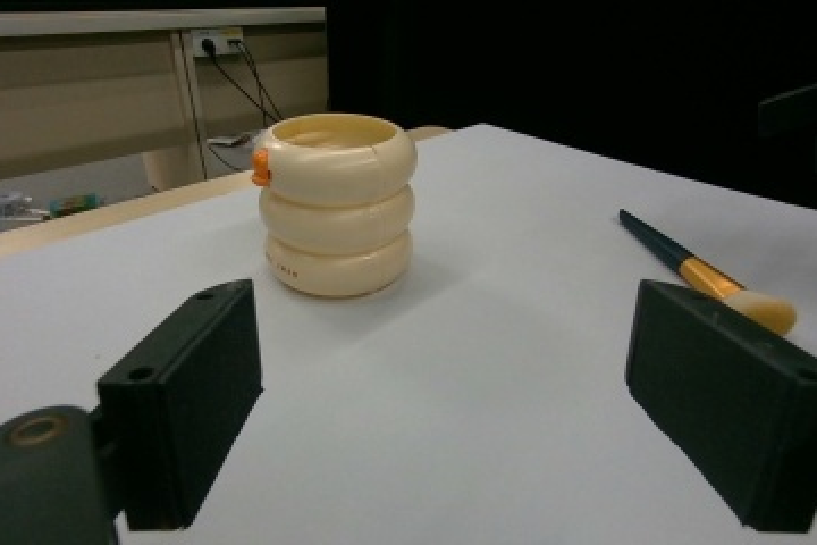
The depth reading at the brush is 34cm.
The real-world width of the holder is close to 10cm.
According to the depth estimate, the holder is 29cm from the camera.
